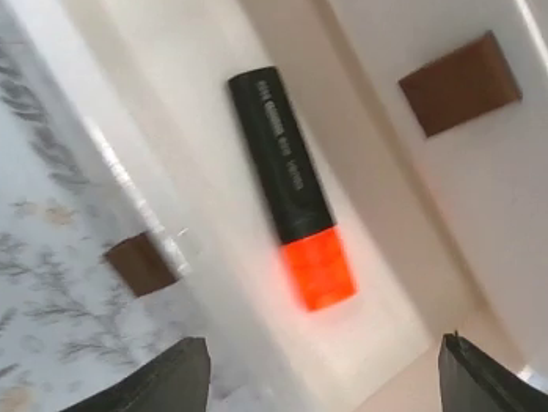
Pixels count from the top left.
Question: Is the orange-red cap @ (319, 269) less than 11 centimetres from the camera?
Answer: no

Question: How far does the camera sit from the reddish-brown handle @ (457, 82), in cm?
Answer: 17.8 centimetres

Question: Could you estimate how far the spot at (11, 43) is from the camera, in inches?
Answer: 13.0 inches

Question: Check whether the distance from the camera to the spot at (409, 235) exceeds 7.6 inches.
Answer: yes

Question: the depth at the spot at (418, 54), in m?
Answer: 0.194 metres

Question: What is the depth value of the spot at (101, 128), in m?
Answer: 0.194 metres

